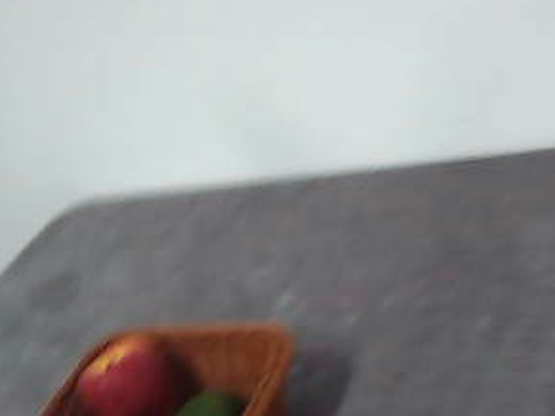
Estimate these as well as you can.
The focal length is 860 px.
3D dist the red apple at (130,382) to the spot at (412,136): 378 mm
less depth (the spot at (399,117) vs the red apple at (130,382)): the red apple at (130,382)
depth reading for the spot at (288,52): 837 mm
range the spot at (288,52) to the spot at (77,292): 336 mm
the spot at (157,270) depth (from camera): 890 mm
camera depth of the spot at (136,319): 827 mm
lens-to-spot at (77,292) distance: 919 mm
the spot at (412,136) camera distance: 838 mm
